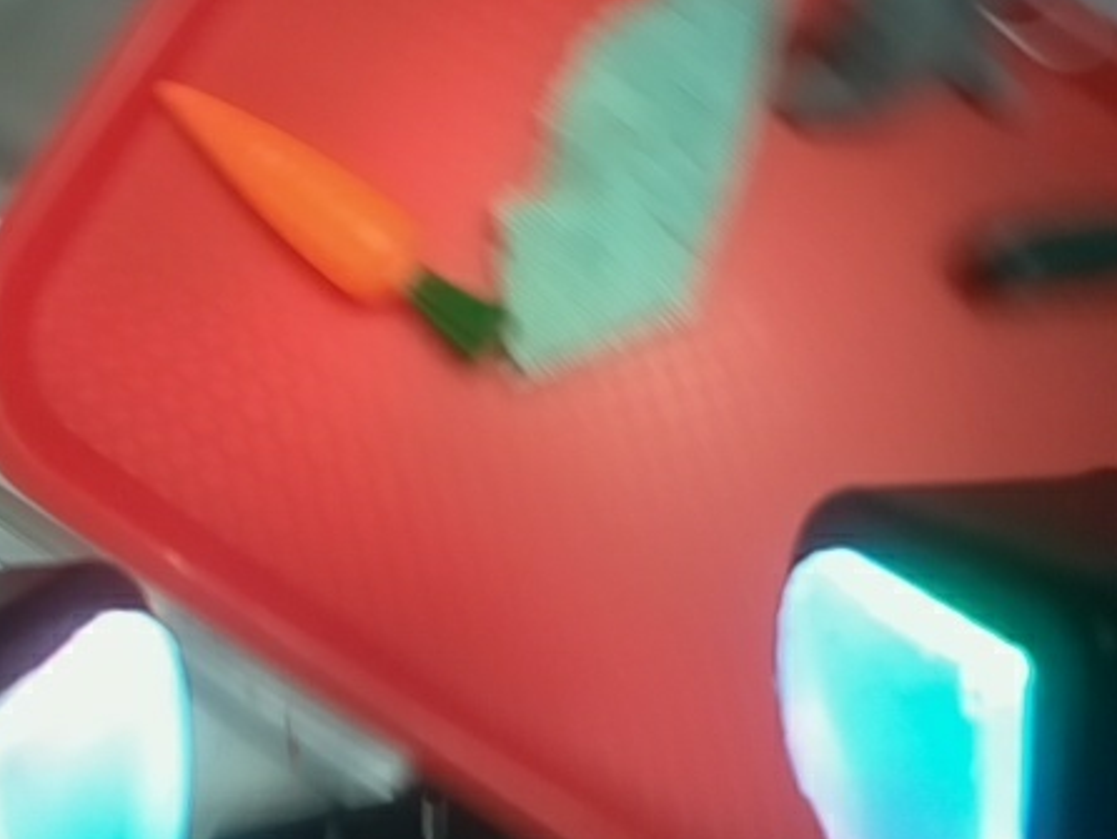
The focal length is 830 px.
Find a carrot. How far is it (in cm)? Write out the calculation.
Pixel: (289, 196)
Endpoints: (175, 83), (487, 350)
Apparent size = sqrt((487 - 175)**2 + (350 - 83)**2) = 411 px
True size ~ 12.3 cm
Distance from the camera = focal length * true size / apparent size = 830 * 12.3 / 411 = 24.8 cm
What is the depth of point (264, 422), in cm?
23.6
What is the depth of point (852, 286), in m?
0.24
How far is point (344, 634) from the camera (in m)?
0.23
